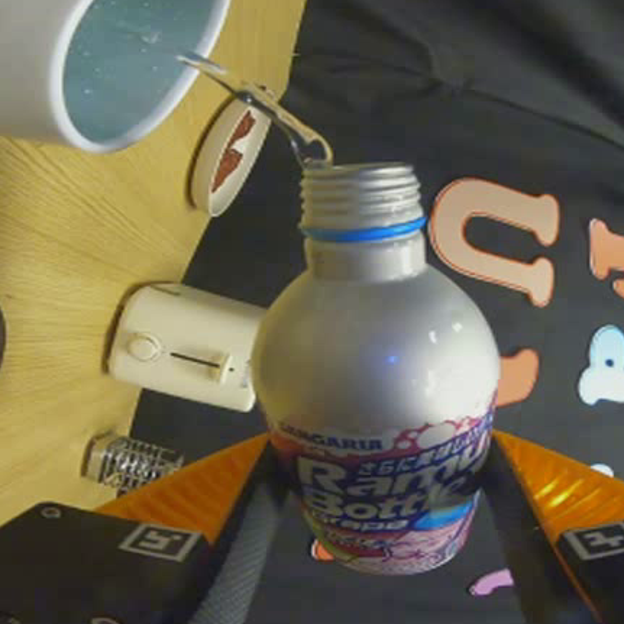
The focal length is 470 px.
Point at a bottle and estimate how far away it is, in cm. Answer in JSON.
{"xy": [375, 358], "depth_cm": 9.8}
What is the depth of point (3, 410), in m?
0.228
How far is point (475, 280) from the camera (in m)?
0.812
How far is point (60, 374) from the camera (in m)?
0.315
